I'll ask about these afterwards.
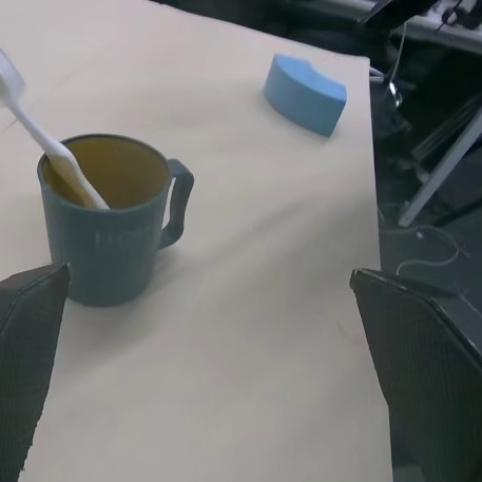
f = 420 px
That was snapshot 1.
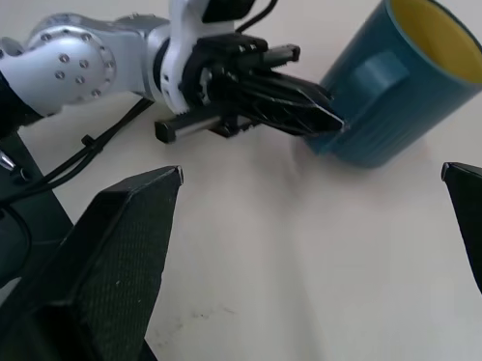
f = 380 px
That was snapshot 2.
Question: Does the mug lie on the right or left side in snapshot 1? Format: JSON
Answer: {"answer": "left"}

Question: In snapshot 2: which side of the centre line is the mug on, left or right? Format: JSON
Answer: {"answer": "right"}

